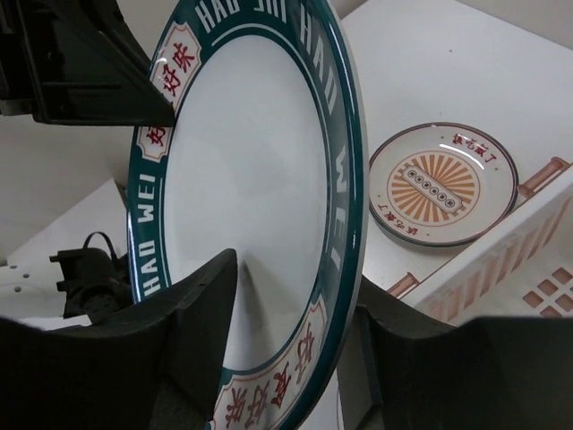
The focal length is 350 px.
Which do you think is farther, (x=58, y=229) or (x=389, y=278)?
(x=58, y=229)

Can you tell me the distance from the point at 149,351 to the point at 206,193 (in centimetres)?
13.1

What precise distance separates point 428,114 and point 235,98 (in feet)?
1.551

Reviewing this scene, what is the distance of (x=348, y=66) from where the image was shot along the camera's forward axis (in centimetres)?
8.2

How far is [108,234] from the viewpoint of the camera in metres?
0.648

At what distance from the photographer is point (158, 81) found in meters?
0.199

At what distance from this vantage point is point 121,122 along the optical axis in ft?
0.688

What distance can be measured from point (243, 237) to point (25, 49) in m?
0.169

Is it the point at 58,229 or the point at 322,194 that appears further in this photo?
the point at 58,229

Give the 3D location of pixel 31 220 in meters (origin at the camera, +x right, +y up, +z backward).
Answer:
(-0.522, -0.016, -0.690)

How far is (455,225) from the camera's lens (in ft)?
1.504

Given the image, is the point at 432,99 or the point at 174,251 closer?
the point at 174,251

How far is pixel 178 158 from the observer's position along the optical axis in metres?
0.207

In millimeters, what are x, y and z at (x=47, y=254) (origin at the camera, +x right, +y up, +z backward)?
(-482, -82, -677)

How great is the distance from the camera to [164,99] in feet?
0.652

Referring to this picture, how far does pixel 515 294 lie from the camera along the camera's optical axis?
1.301 ft

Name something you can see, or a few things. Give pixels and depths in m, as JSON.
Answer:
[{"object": "rack", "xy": [528, 269], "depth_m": 0.397}, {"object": "orange sunburst plate", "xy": [443, 184], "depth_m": 0.491}]

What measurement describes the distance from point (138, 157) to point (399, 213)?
1.202 ft
